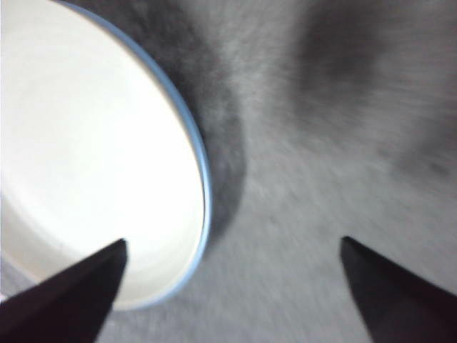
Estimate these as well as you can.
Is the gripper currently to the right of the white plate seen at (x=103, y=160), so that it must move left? Yep
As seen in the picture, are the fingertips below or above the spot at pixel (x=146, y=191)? Below
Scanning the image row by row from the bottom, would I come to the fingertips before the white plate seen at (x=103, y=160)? Yep
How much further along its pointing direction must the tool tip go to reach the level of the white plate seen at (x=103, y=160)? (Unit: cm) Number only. 9.7
